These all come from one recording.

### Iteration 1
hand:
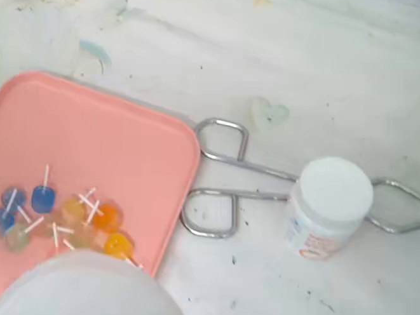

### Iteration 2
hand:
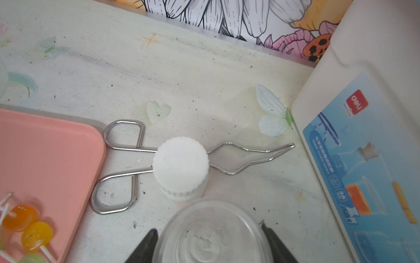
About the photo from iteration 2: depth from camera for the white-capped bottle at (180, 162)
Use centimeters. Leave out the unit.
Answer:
13.0
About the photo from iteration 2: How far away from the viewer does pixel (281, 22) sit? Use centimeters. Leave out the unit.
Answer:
31.5
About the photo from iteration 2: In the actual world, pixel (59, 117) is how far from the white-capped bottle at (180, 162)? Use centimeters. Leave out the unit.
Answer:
20.0
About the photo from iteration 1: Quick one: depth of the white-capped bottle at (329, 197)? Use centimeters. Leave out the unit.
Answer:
30.4
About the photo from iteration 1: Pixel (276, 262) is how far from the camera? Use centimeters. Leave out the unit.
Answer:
36.8
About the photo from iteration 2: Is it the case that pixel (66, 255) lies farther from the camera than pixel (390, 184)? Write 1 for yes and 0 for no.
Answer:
1
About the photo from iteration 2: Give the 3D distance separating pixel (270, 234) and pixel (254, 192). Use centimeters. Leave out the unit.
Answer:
12.9
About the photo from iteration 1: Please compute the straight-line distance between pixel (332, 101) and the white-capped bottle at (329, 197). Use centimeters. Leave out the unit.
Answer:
15.4
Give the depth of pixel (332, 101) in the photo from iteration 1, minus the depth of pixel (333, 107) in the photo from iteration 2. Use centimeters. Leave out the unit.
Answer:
26.1
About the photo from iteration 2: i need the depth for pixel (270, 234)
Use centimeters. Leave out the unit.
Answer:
8.2
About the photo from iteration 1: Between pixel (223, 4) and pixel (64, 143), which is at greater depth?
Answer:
pixel (223, 4)
